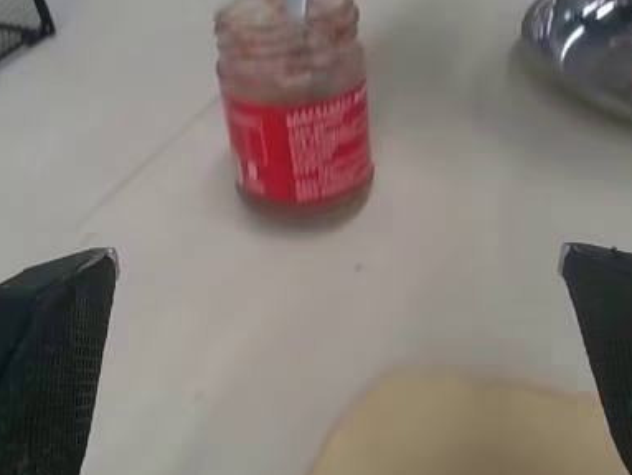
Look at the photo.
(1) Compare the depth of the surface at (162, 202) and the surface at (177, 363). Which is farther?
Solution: The surface at (162, 202)
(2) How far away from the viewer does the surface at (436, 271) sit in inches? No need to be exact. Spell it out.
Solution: Ten inches
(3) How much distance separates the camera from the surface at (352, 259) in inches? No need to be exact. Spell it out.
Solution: Ten inches
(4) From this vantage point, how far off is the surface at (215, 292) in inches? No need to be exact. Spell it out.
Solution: Ten inches
